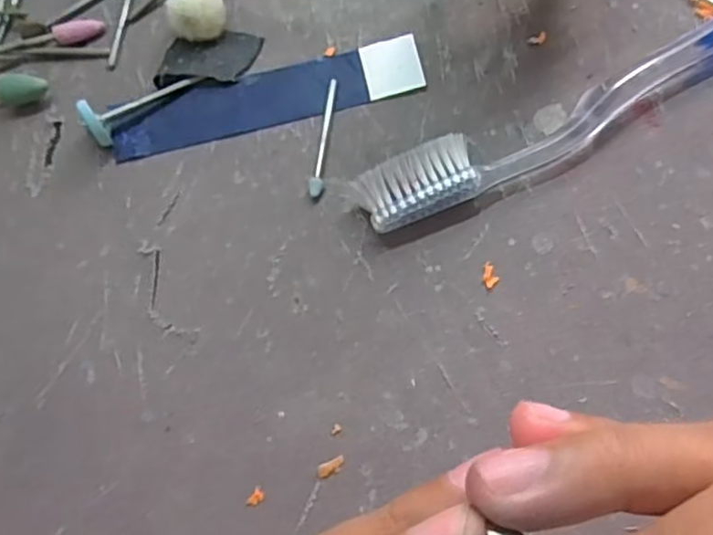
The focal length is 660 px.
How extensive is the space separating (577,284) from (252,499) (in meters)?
0.113

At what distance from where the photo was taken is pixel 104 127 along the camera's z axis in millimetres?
232

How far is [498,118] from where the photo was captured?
0.216 m

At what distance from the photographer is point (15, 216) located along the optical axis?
0.762 ft

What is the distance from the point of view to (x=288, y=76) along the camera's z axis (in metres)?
0.234

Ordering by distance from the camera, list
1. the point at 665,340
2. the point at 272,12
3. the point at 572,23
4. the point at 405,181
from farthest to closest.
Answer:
the point at 272,12, the point at 572,23, the point at 405,181, the point at 665,340

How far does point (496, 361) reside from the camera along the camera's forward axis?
0.619 feet

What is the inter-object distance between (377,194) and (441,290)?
3.5 cm

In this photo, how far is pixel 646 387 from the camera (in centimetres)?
17.8

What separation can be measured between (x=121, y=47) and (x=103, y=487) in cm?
14.6

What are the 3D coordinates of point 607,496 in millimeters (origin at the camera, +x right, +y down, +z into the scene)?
(40, 37, 98)

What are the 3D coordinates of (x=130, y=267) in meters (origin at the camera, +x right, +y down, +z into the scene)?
(-0.068, 0.001, 0.219)

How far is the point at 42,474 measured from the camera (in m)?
0.202

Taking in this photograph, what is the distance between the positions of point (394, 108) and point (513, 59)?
44 mm

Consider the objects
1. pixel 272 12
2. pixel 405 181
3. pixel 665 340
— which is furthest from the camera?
pixel 272 12

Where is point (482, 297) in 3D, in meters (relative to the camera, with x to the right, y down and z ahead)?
(0.038, 0.009, 0.196)

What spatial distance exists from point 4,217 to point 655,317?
0.674 feet

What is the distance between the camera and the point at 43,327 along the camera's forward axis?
21.8 centimetres

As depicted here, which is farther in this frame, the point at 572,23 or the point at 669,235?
the point at 572,23

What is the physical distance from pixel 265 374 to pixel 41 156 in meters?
0.107

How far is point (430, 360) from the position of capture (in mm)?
193

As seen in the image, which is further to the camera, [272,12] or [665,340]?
[272,12]

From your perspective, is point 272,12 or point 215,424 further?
point 272,12
